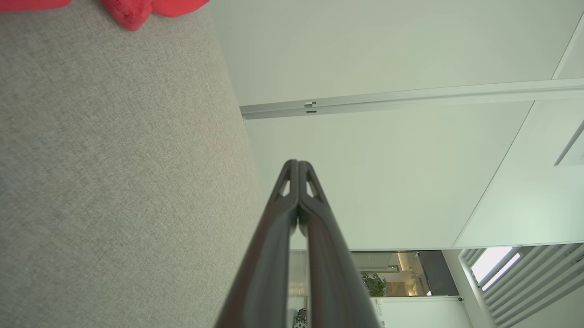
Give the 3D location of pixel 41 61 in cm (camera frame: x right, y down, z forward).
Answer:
(-13.0, -5.3, 10.6)

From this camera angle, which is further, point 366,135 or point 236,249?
point 366,135

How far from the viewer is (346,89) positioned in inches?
26.72

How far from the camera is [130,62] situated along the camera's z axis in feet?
0.524

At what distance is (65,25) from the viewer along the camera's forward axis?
116 millimetres

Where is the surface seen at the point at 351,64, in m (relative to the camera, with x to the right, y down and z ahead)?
(0.167, -0.282, 0.627)

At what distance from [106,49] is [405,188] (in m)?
1.046

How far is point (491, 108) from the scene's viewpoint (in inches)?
27.70

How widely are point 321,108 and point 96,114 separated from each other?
660 mm

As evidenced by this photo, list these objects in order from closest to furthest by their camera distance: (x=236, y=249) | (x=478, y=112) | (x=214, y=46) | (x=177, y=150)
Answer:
(x=177, y=150) < (x=214, y=46) < (x=236, y=249) < (x=478, y=112)

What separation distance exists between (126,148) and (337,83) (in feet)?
2.019

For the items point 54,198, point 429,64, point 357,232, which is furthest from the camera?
point 357,232

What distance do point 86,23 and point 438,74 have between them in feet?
2.488

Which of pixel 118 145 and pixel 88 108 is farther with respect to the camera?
pixel 118 145

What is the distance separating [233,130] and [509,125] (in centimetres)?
92.3

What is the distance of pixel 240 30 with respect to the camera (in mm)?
585

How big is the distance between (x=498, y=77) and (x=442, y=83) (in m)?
0.158

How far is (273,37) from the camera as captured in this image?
0.592 m

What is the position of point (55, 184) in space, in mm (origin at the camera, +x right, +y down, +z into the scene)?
(-128, 11, 115)

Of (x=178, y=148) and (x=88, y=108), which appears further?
(x=178, y=148)

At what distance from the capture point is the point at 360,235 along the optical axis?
123.3cm

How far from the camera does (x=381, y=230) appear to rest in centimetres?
119.1

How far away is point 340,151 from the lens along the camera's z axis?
86.0 centimetres
